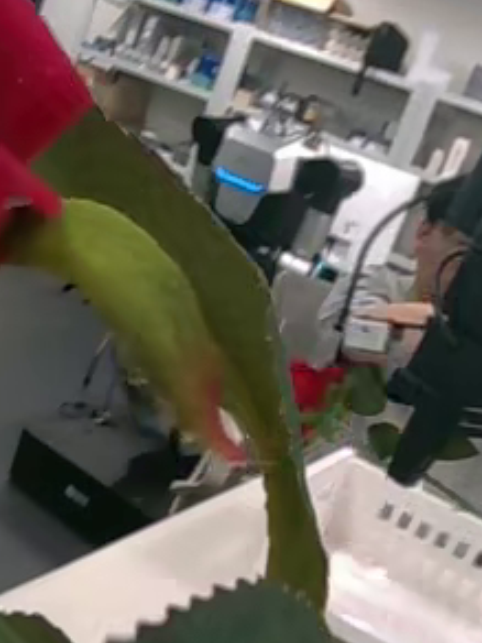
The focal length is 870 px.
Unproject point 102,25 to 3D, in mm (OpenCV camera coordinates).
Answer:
(-1002, -2129, 6450)

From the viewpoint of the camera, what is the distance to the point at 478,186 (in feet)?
2.092

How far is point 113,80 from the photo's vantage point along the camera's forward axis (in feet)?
20.850

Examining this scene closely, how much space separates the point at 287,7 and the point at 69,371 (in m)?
3.383

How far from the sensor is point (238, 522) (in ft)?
3.380

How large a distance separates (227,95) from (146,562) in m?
5.492

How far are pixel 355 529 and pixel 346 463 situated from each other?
0.281 feet

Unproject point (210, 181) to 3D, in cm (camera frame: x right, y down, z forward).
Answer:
(-9.0, -40.4, 257.6)

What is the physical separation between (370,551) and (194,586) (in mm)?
297

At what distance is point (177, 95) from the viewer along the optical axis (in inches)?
243.49

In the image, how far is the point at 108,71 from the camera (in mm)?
6367

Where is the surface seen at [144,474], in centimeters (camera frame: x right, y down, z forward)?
(-29.2, 46.5, 258.1)

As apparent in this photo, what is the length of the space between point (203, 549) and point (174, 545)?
3.4cm

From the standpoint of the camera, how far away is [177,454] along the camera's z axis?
9.123 ft

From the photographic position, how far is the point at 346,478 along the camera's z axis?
1066 millimetres

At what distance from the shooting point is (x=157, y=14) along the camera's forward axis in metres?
6.279

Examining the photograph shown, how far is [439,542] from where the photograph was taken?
3.386ft
